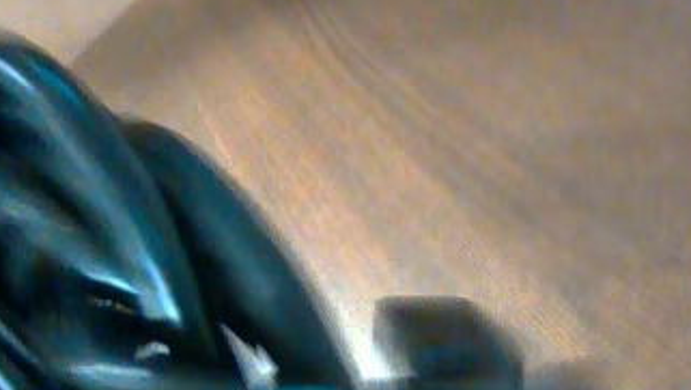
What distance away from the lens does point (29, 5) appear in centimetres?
76.1

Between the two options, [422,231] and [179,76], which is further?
[179,76]

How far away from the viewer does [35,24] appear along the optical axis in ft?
2.54

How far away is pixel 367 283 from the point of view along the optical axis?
376mm

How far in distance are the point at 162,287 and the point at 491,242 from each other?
26.4 cm

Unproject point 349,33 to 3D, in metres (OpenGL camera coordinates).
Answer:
(0.004, 0.119, -0.518)

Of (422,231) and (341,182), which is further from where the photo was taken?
(341,182)

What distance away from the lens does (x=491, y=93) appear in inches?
15.69

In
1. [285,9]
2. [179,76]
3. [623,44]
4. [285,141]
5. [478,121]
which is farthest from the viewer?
[179,76]

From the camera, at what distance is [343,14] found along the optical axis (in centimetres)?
53.9

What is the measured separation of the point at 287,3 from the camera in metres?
0.60

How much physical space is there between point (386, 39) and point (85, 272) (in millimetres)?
407

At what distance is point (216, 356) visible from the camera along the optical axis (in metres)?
0.10

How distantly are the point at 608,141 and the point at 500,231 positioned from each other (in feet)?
0.23

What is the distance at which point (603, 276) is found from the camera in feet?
0.98

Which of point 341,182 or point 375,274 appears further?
point 341,182

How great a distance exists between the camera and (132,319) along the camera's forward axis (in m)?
0.10

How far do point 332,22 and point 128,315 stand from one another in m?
0.46

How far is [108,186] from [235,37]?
542 mm

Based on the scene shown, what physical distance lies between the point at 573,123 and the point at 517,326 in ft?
0.37

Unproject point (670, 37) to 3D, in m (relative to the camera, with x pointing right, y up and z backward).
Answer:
(0.166, 0.080, -0.345)

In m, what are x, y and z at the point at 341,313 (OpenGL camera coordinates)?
(-0.001, -0.063, -0.377)

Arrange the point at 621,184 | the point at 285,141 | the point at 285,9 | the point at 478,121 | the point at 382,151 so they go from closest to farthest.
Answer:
the point at 621,184
the point at 478,121
the point at 382,151
the point at 285,141
the point at 285,9
